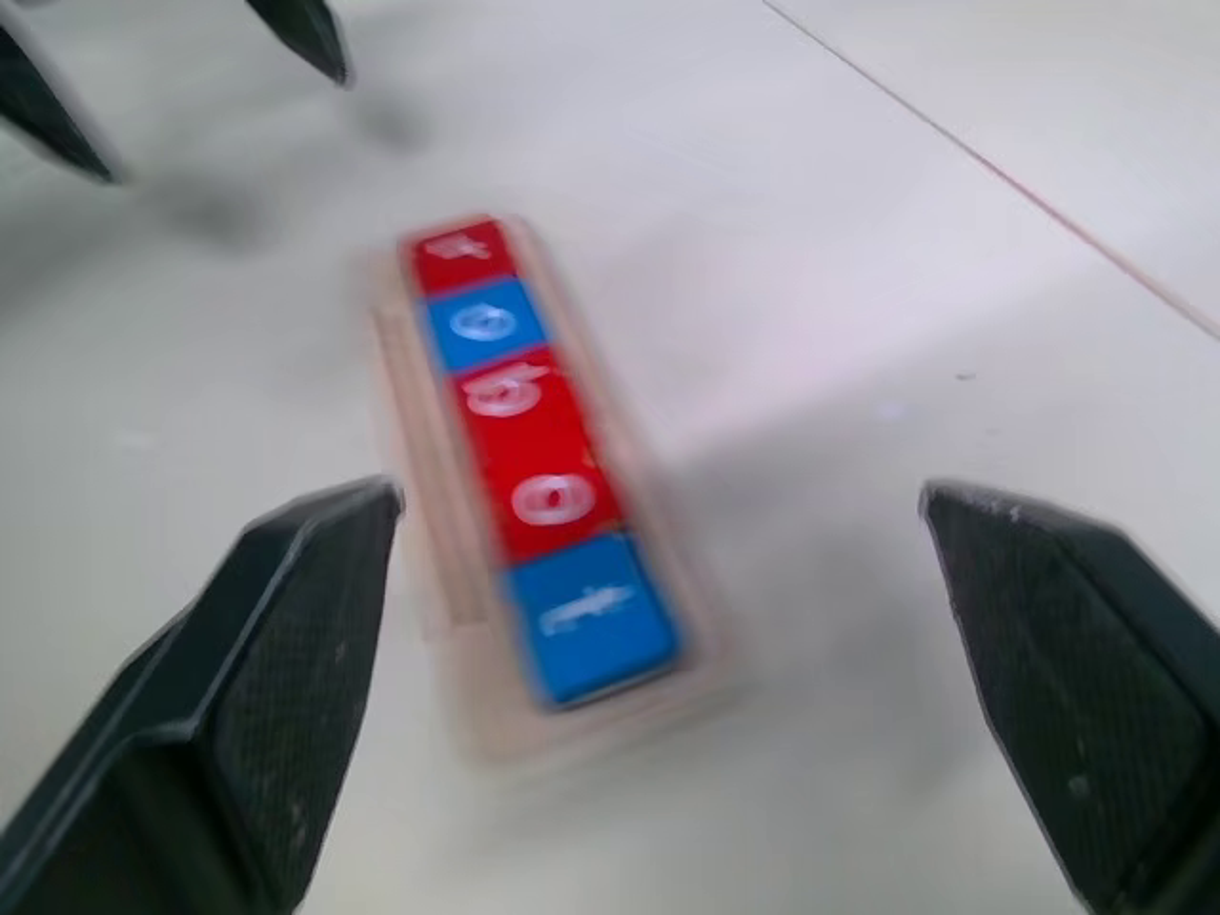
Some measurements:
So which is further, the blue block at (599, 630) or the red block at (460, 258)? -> the red block
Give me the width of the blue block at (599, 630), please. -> 3.1 cm
